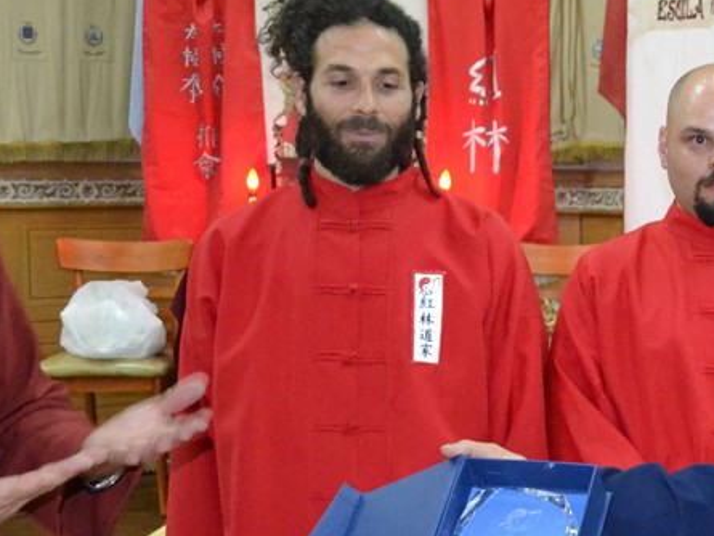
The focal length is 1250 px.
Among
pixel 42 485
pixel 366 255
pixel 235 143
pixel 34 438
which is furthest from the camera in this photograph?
pixel 235 143

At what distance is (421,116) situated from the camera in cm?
264

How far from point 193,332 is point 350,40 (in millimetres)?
640

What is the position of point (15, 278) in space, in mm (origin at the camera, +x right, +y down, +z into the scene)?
(-1778, 58, 6662)

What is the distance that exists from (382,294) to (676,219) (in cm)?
83

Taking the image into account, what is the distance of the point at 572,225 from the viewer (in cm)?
656

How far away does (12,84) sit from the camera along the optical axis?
6552mm

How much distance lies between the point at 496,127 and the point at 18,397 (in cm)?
422

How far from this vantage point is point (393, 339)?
2.34 metres

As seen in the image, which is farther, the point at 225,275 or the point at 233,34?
the point at 233,34

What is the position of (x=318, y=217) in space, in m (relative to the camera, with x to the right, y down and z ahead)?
(-0.07, -0.10, 2.43)

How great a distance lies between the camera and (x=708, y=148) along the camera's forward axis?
2700mm

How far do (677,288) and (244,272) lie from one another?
98 centimetres

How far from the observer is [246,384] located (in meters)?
2.35

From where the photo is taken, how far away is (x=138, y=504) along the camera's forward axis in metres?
5.97

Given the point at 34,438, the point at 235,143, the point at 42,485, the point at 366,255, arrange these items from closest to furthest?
the point at 42,485 → the point at 34,438 → the point at 366,255 → the point at 235,143

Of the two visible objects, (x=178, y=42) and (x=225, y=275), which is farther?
(x=178, y=42)

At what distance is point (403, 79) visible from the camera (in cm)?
247

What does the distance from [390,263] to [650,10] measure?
7.15 ft

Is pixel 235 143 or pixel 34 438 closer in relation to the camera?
pixel 34 438

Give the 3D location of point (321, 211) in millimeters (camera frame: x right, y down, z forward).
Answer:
(-68, -110, 2437)

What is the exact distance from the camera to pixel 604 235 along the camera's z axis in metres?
6.51

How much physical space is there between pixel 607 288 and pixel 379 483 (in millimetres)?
752
